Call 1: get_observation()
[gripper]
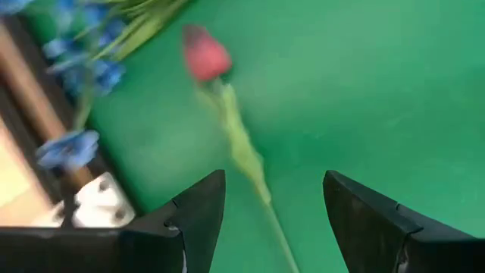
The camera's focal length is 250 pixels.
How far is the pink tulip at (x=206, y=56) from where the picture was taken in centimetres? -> about 21.2 cm
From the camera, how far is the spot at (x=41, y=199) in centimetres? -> about 24.4 cm
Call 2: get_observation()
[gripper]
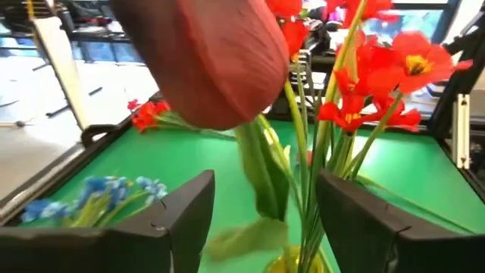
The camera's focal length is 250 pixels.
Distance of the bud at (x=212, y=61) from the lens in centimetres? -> about 5.1 cm
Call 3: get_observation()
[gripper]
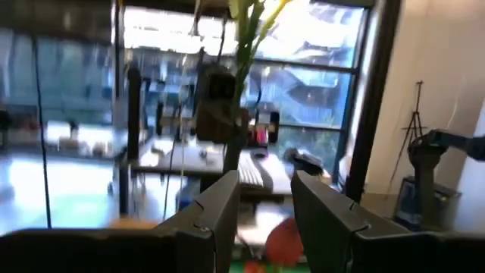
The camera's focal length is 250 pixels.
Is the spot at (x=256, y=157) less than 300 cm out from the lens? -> yes
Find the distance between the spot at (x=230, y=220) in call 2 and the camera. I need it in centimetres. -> about 38.5 cm
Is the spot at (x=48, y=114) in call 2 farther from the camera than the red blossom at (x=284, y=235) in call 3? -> yes
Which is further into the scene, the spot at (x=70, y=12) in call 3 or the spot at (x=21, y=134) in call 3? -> the spot at (x=70, y=12) in call 3
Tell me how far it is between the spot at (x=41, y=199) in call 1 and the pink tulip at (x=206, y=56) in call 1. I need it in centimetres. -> about 21.9 cm
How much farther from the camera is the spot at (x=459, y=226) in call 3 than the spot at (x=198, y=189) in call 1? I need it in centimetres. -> 276.4 cm
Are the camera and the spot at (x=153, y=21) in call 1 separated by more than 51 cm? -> no
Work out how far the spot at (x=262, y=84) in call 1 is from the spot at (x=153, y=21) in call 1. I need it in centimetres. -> about 11.2 cm
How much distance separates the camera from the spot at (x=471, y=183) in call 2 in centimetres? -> about 45.4 cm
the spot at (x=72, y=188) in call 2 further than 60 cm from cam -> no
